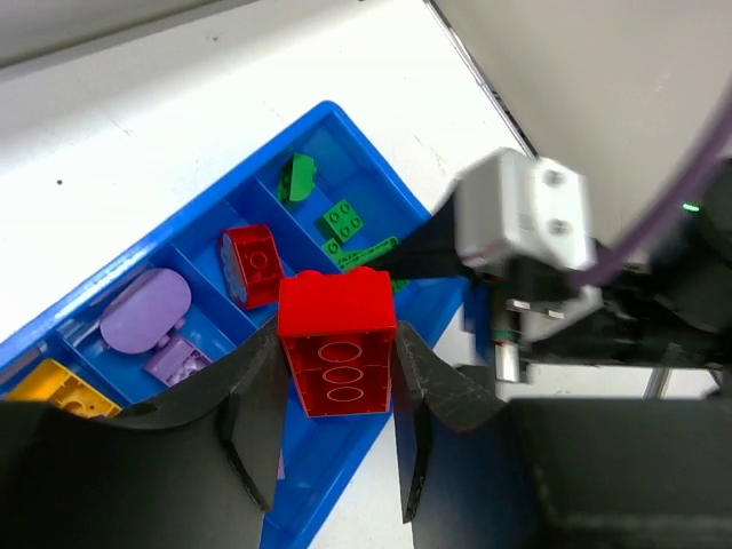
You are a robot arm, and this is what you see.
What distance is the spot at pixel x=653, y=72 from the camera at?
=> About 22.4 in.
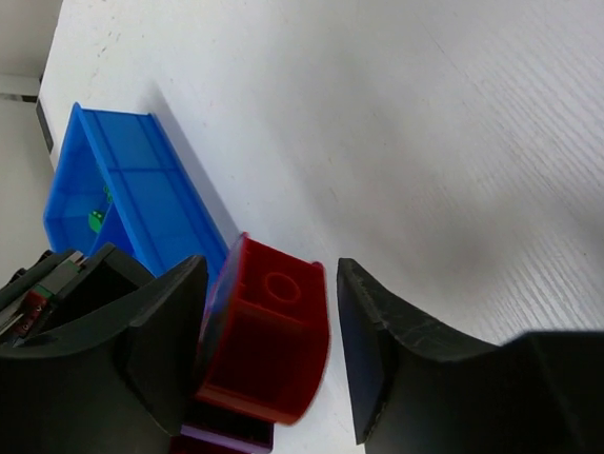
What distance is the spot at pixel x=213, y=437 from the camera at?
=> About 4.7 in.
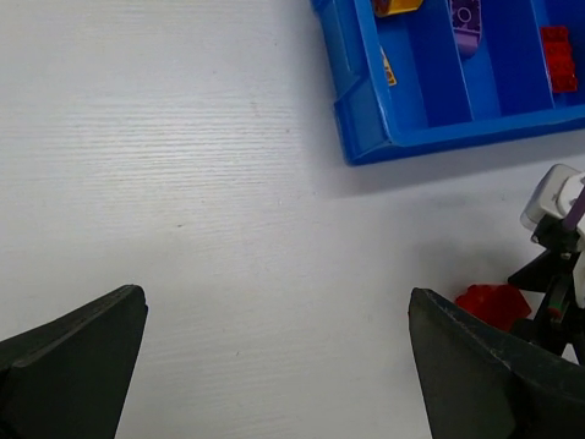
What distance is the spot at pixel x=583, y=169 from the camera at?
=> About 18.9 in.
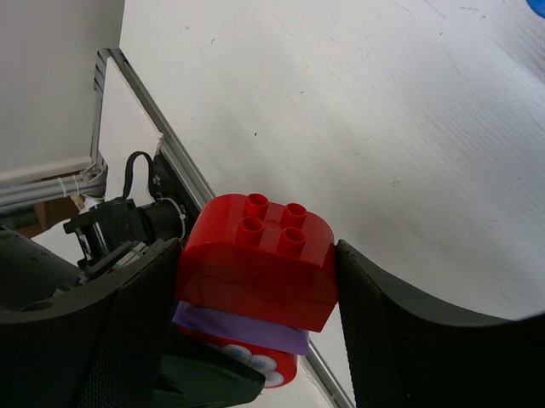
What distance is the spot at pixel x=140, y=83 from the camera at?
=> About 20.1 in.
